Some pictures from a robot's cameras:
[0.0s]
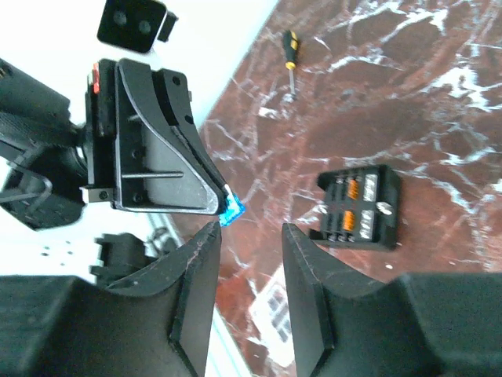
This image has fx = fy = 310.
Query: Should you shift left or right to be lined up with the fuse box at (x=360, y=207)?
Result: The answer is right.
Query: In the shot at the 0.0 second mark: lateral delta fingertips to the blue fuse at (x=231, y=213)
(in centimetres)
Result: Maybe 0.6 cm left.
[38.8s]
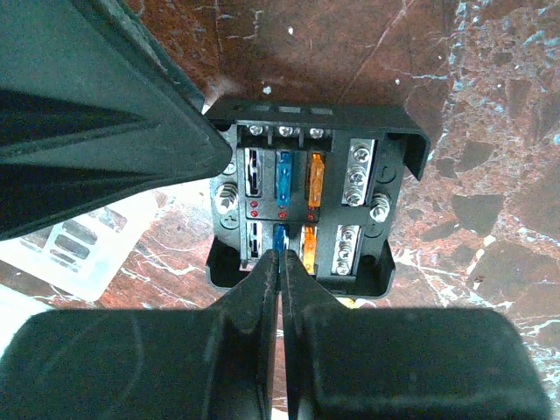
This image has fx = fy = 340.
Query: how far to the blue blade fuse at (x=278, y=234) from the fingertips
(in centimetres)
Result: Looks like 1.0 cm.
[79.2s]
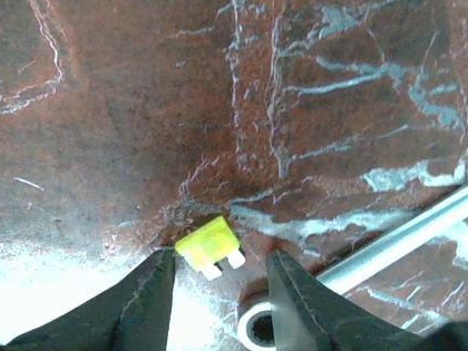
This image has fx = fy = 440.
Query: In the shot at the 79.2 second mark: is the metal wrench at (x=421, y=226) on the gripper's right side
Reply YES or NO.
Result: YES
